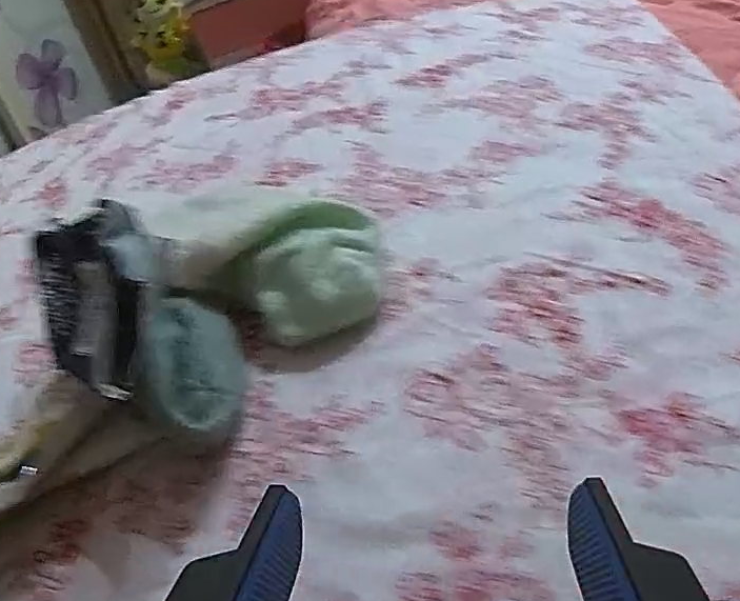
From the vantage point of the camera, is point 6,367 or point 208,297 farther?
point 6,367

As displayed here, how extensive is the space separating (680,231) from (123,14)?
231.1 centimetres

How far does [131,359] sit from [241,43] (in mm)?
2001

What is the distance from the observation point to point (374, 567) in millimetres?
159

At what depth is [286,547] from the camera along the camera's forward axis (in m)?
0.107

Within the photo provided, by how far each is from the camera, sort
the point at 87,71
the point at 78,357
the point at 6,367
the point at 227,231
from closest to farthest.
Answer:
the point at 78,357
the point at 227,231
the point at 6,367
the point at 87,71

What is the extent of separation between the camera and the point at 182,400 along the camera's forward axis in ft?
0.613

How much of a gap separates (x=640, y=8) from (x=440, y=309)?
0.291 meters

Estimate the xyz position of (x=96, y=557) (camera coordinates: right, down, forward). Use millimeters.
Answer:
(-90, 80, 184)

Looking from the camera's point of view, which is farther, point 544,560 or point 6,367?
point 6,367

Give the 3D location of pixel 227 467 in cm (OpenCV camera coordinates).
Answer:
(-4.5, 5.2, 19.6)

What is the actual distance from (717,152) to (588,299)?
10.6 cm

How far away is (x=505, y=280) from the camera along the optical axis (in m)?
0.221

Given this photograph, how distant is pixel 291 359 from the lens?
8.78 inches

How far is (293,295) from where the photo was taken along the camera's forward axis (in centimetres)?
22.3

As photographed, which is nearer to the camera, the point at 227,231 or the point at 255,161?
the point at 227,231

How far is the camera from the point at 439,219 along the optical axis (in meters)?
0.257

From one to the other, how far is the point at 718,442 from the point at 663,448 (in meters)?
0.016

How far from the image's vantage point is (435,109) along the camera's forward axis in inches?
12.71

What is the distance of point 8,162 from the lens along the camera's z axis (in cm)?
47.9

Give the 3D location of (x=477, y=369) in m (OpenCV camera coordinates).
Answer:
(0.033, 0.021, 0.197)

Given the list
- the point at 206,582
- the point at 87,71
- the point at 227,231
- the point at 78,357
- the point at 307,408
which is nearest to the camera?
the point at 206,582

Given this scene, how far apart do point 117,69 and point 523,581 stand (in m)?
2.462
